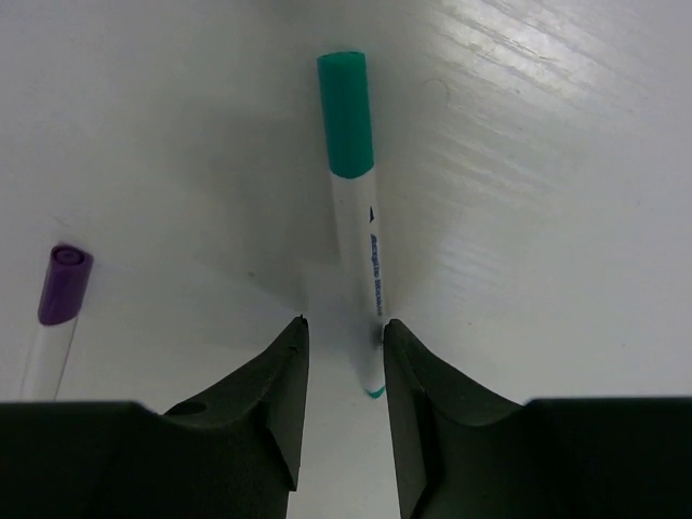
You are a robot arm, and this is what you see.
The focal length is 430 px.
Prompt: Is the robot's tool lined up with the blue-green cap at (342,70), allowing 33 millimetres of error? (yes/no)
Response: No

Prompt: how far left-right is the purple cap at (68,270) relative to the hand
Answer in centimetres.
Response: Approximately 9.2 centimetres left.

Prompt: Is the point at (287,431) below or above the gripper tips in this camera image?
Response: The point at (287,431) appears below the gripper tips in the camera image.

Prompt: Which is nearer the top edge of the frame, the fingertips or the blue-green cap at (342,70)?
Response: The blue-green cap at (342,70) is closer to the top edge than the fingertips.

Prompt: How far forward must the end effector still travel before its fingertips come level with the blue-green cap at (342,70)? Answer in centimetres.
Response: That'd be 2.2 centimetres.

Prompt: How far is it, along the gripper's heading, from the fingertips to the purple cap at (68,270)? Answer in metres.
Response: Around 0.010 metres to go.

